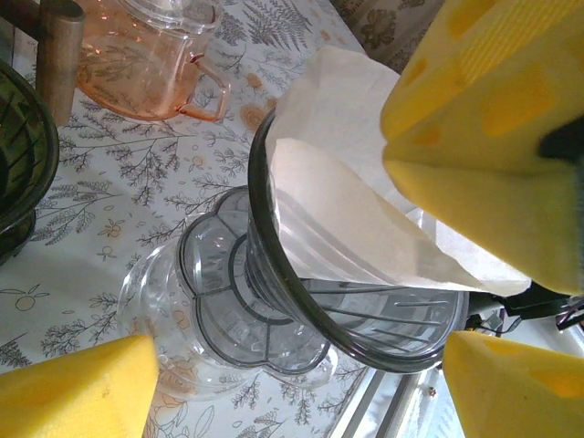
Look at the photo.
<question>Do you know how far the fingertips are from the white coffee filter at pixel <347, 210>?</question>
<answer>3.9 cm.</answer>
